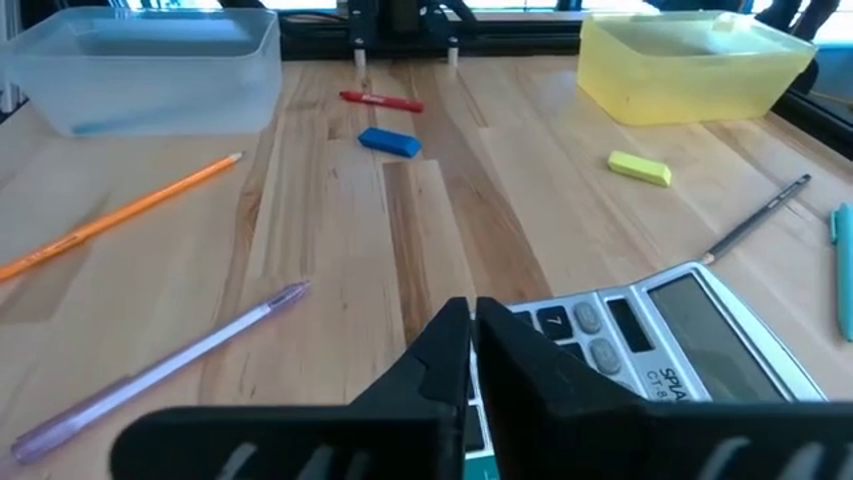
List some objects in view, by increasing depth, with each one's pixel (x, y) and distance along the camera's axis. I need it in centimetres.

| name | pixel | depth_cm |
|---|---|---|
| purple pen | [49, 435] | 17.5 |
| silver calculator | [679, 332] | 19.4 |
| black pencil | [721, 247] | 28.3 |
| clear plastic bin | [89, 71] | 31.3 |
| yellow eraser | [655, 172] | 33.7 |
| blue eraser | [389, 142] | 35.5 |
| yellow plastic bin | [669, 67] | 36.8 |
| red crayon | [412, 106] | 40.8 |

